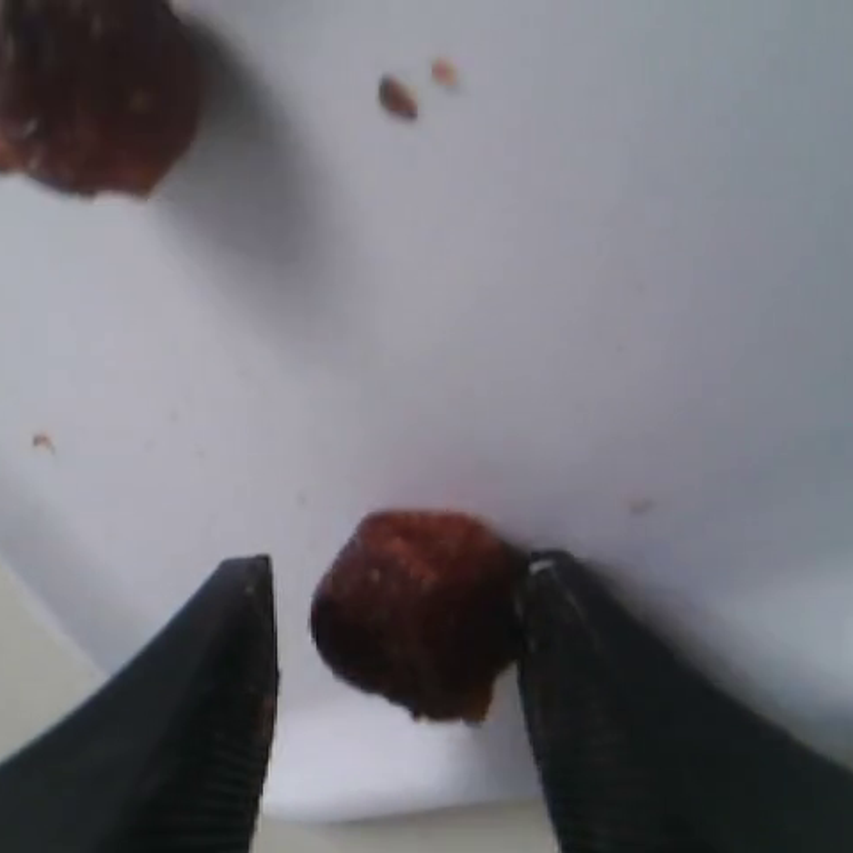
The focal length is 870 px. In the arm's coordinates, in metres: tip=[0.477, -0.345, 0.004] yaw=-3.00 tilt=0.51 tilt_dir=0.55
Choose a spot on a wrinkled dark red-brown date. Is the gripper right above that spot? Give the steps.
Wrinkled dark red-brown date: at (416, 613)
Where the gripper would land: (398, 620)
Error right in the picture ≈ 0.002 m
Error up in the picture ≈ 0.002 m
Picture right, in the arm's axes = (cos(yaw), sin(yaw)) = (cos(-3.00), sin(-3.00)) = (-0.990, -0.141)
Picture up, in the arm's axes = (-sin(yaw), cos(yaw)) = (0.141, -0.990)
Move = error right × picture right + error up × picture up = 0.002 × (-0.990, -0.141) + 0.002 × (0.141, -0.990) = (-0.002, -0.002) m
Goal = tip + move = (0.477, -0.345) + (-0.002, -0.002) = (0.475, -0.347) m
Distance to move = √((-0.002)² + (-0.002)²) = 0.003 m
Lined up (within 0.02 m)? 0.003 < 0.02, so yes
